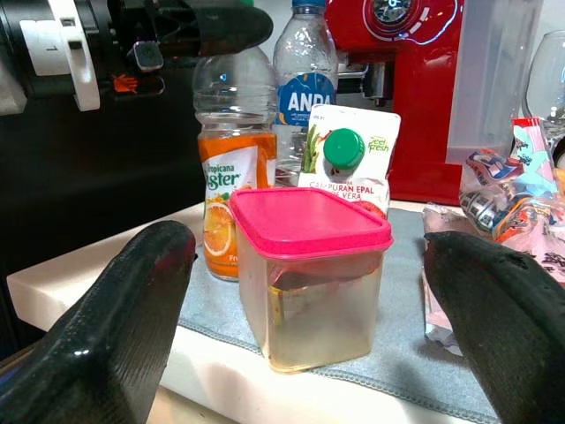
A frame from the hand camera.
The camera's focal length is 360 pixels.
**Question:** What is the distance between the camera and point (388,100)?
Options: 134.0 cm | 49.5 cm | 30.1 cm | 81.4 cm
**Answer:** 49.5 cm

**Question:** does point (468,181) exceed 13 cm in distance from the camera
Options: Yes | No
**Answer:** Yes

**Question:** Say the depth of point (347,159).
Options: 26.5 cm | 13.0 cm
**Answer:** 26.5 cm

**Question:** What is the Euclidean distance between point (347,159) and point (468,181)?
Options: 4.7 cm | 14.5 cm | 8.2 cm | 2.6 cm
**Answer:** 8.2 cm

